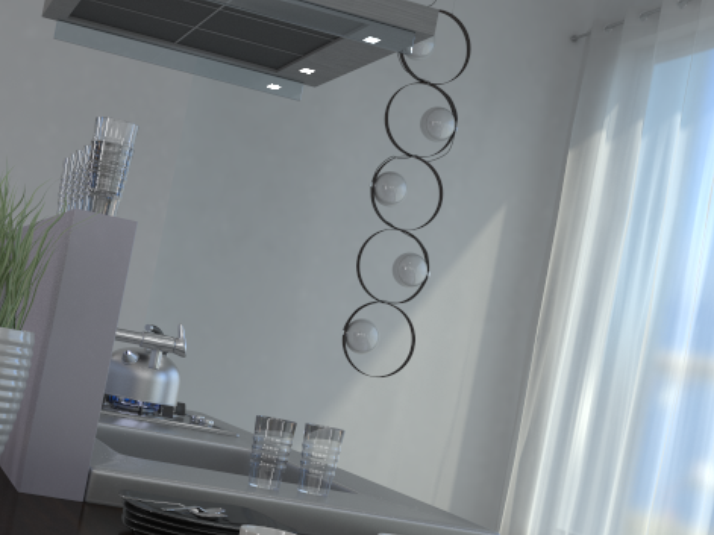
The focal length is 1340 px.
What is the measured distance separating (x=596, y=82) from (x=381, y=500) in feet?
15.5

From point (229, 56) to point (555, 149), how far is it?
10.6 ft

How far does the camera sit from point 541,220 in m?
7.13

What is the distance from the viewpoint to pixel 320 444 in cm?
232

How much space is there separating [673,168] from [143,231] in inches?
91.7

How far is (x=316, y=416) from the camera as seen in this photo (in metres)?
6.69

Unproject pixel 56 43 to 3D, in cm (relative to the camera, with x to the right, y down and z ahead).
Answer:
(-121, -91, 541)

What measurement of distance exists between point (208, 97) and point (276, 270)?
35.6 inches

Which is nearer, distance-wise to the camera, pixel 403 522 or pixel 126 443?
pixel 403 522

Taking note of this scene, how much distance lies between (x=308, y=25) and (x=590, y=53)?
3754mm

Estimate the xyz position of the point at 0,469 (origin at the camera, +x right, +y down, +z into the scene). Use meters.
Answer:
(-0.61, 0.35, 2.27)

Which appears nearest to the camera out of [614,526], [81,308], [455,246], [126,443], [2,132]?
[81,308]

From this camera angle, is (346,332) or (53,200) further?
(346,332)

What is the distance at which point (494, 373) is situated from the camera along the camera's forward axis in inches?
277

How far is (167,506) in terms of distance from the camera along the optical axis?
1885 mm

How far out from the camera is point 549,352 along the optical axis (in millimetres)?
6729

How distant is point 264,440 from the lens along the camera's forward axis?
2251mm

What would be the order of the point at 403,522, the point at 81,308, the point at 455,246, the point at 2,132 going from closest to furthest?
1. the point at 81,308
2. the point at 403,522
3. the point at 2,132
4. the point at 455,246

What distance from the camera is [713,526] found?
5184mm

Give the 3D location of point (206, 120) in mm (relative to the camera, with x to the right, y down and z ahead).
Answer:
(-728, -711, 6507)

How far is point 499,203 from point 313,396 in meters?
1.41

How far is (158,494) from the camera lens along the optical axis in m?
2.11

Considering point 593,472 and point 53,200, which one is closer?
point 53,200
